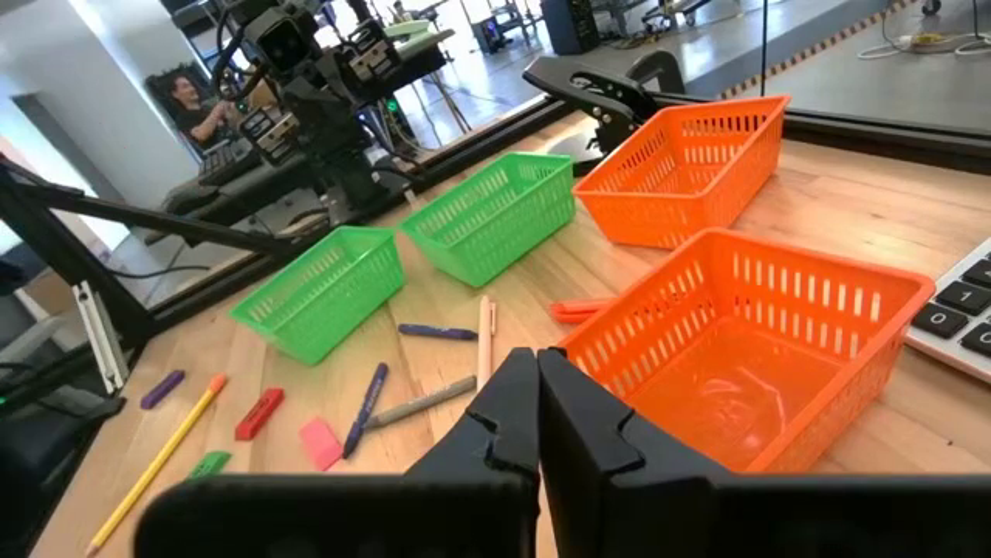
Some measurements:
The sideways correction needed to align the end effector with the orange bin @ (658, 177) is 0.142 meters right.
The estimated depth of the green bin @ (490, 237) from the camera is 0.428 meters.
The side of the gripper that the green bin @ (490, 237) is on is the left.
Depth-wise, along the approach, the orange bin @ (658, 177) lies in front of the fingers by 0.369 meters.
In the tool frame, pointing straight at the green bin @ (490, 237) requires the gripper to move down.
